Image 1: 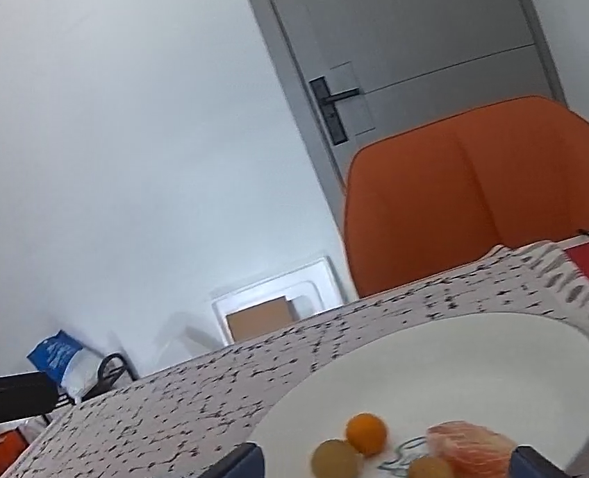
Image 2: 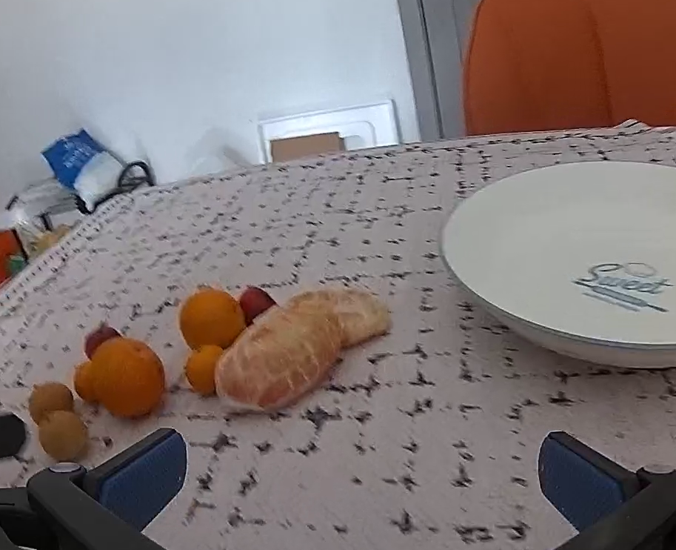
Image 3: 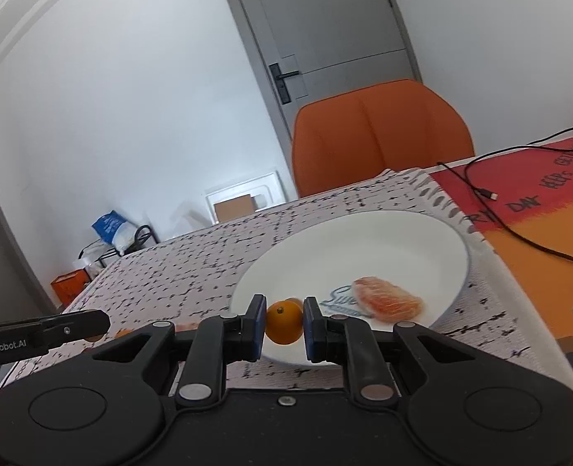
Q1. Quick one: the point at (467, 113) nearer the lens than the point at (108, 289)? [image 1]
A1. yes

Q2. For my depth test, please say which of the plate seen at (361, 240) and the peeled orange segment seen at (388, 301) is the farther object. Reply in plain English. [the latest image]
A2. The plate, by depth.

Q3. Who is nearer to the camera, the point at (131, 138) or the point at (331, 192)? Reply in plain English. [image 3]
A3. Going with the point at (331, 192).

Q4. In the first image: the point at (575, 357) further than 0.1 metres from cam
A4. yes

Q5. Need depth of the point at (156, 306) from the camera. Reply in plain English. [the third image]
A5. 0.37 metres, roughly.

